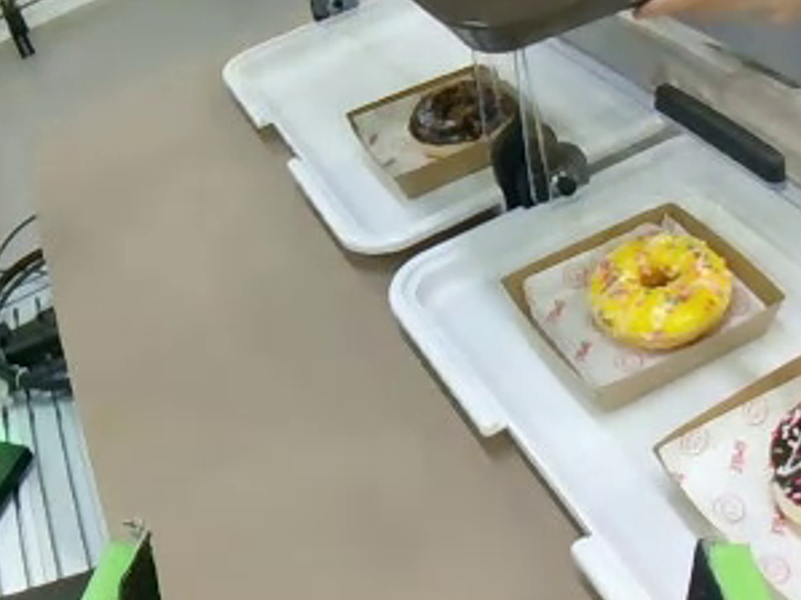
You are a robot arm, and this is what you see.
**Question:** If someone blew on the yellow donut from the side facing away from the middle of the photo, which way would it drift in the image, right or left?
**Answer:** left

**Question:** If the camera were level and pointing due south, would the yellow donut be toward the east or west?
**Answer:** west

